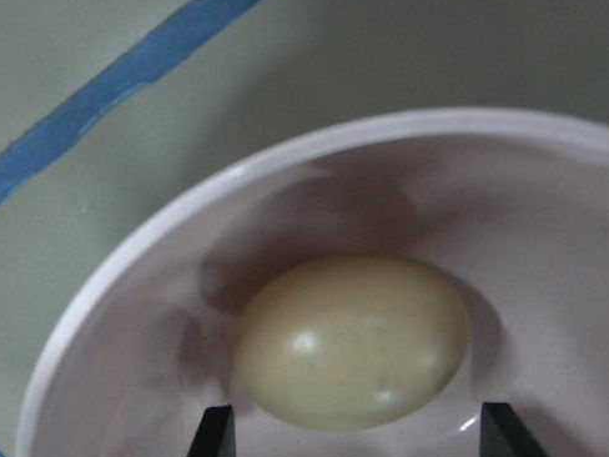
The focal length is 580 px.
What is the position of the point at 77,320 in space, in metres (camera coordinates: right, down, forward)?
(-0.063, 0.026, 0.162)

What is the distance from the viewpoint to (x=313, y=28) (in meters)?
0.145

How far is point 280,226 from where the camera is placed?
0.522ft

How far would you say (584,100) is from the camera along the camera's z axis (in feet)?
0.495

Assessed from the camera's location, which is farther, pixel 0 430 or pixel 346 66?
pixel 0 430

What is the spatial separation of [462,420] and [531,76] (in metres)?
0.100

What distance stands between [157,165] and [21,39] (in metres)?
0.045

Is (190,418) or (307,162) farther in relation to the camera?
(190,418)

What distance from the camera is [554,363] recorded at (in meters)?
0.157

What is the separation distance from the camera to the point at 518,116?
0.495ft

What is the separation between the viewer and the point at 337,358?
15.1 cm

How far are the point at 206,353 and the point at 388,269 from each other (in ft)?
0.196

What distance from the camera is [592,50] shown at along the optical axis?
14.7cm

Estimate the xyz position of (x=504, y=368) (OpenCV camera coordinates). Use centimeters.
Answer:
(5.8, 4.0, 16.6)

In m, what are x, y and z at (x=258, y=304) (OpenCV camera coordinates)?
(-0.012, 0.021, 0.158)

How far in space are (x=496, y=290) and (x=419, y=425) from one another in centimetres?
4.8

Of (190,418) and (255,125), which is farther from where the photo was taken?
(190,418)

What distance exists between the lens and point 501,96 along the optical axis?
0.151m

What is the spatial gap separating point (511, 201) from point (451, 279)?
1.06 inches

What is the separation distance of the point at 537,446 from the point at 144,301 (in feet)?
0.345

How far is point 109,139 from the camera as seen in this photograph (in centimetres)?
15.4
